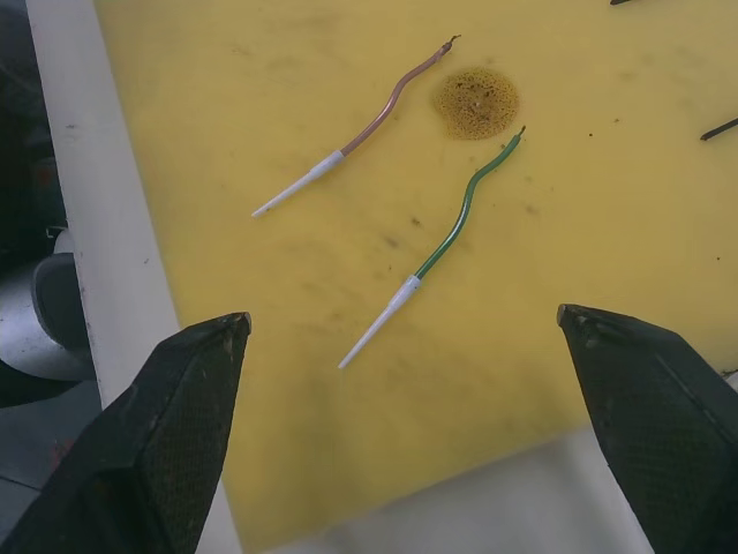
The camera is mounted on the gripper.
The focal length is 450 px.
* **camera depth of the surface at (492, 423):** 17 cm
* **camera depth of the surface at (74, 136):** 21 cm
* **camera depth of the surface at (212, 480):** 8 cm
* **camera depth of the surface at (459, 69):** 22 cm
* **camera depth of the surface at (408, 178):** 20 cm
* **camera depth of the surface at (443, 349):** 18 cm
